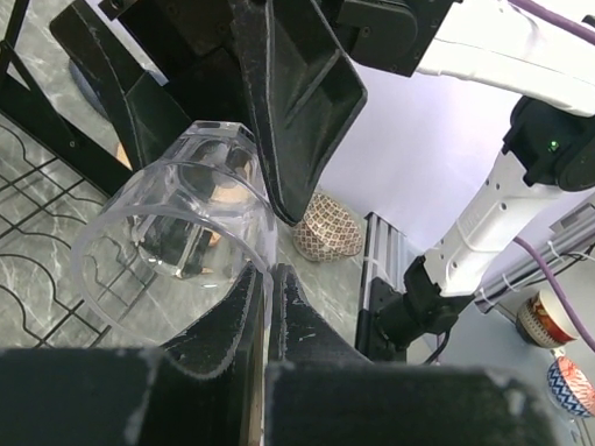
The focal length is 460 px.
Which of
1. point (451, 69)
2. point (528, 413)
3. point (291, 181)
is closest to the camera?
point (528, 413)

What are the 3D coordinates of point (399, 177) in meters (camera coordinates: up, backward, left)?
(0.086, -0.866, -0.194)

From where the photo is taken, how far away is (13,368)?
0.108 feet

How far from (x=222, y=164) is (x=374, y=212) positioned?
78.5cm

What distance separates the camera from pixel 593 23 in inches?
15.38

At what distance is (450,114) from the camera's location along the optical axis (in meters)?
0.785

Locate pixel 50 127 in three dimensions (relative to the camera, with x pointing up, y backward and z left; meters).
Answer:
(0.100, -0.472, 0.260)

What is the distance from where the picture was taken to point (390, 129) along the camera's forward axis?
817 millimetres

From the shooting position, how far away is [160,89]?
0.210 m

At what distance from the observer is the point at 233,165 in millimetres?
158

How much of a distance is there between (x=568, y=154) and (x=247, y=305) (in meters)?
0.392

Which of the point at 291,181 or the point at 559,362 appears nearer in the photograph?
the point at 291,181

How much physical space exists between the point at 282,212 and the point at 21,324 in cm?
33.2

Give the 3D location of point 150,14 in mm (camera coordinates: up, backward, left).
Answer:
(96, -207, 68)

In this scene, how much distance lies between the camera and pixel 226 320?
0.095m

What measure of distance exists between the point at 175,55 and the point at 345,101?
0.086 metres

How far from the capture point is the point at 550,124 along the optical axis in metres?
0.412

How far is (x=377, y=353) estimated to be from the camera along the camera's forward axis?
0.631 meters

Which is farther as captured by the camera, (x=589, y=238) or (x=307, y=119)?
(x=589, y=238)

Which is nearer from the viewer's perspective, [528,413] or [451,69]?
[528,413]

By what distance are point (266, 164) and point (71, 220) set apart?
390mm

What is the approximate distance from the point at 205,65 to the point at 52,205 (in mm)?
342

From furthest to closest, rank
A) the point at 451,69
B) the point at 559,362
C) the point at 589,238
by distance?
the point at 559,362
the point at 589,238
the point at 451,69
